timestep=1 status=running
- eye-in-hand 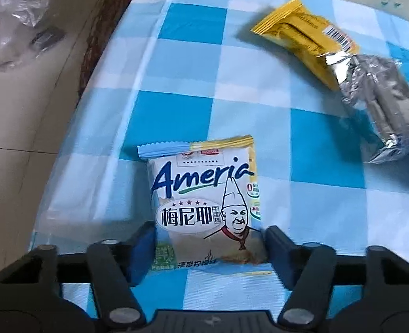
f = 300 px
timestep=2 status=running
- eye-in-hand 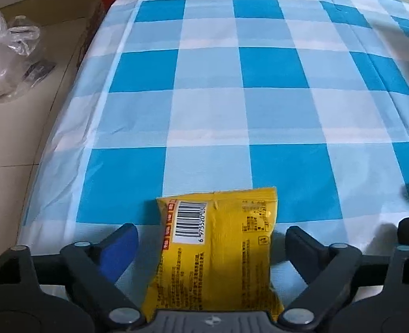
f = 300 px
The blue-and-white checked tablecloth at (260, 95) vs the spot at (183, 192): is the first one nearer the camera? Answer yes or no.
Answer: No.
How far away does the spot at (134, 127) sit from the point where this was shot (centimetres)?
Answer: 20.4 centimetres.
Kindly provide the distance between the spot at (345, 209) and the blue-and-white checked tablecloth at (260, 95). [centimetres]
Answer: 10.4 centimetres.
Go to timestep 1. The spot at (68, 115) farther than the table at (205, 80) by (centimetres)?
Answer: 30.5 centimetres.
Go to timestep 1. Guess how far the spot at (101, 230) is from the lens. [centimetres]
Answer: 16.1 centimetres.
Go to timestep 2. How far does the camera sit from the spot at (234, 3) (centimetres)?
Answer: 29.5 centimetres.
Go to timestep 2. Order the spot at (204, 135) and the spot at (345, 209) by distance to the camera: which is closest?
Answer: The spot at (345, 209).
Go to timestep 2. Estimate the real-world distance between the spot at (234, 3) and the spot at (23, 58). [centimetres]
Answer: 54.6 centimetres.
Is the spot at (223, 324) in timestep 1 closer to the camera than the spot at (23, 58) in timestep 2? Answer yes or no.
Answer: Yes.
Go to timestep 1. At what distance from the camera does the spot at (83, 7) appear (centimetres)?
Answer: 64.7 centimetres.
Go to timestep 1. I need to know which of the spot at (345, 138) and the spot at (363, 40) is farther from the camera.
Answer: The spot at (363, 40).
